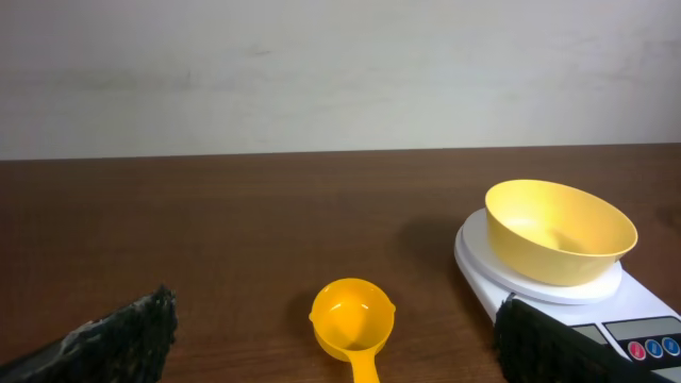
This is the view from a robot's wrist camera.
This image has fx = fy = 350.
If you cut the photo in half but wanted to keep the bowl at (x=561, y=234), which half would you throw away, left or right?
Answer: left
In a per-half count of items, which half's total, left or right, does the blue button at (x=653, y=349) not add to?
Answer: left
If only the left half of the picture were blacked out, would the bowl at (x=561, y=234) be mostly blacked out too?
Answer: no
